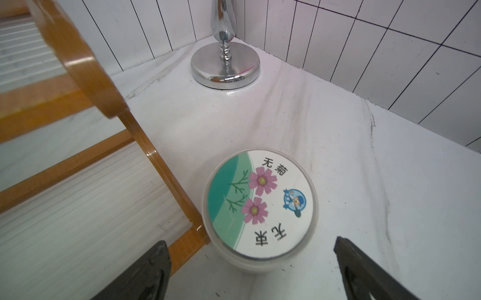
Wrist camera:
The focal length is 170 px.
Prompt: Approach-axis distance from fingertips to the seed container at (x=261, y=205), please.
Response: Approx. 0.022 metres.

